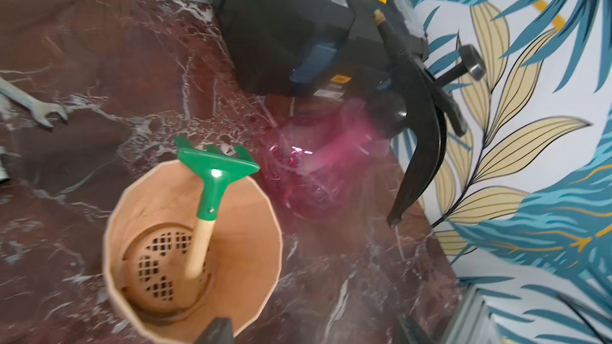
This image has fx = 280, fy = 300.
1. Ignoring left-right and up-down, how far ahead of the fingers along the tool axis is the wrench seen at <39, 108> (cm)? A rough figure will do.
22 centimeters
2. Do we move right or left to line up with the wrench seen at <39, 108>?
Left
